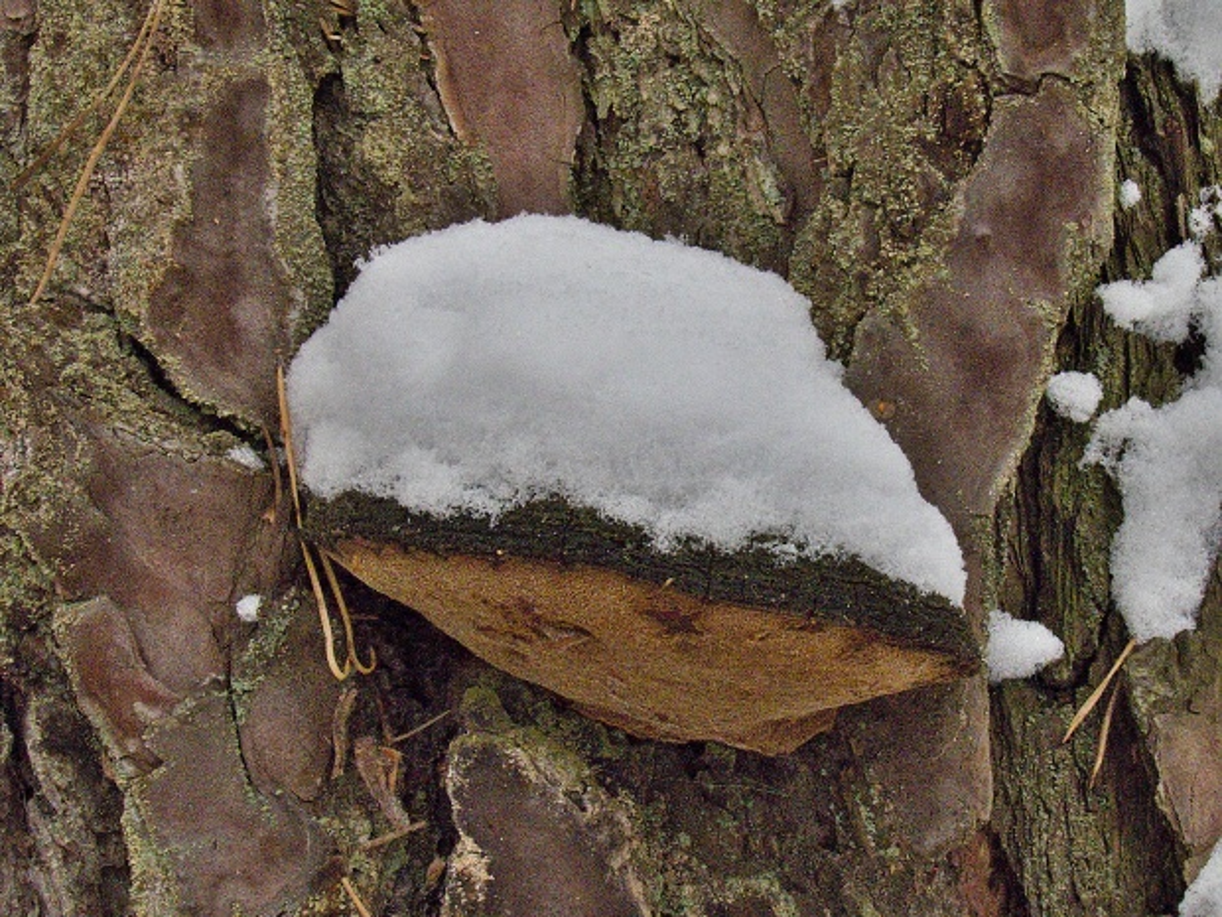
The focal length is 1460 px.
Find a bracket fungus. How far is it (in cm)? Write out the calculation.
Position in the image: (625, 484)
Edges: (324, 330), (974, 667)
Size in the image = √((974 − 324)² + (667 − 330)²) = 732 px
Real size ≈ 12.8 cm
Depth = focal length × real size / size in the image = 1460 × 12.8 / 732 = 25.5 cm
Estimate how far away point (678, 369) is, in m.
0.255
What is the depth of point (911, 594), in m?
0.250
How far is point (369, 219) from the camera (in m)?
0.281
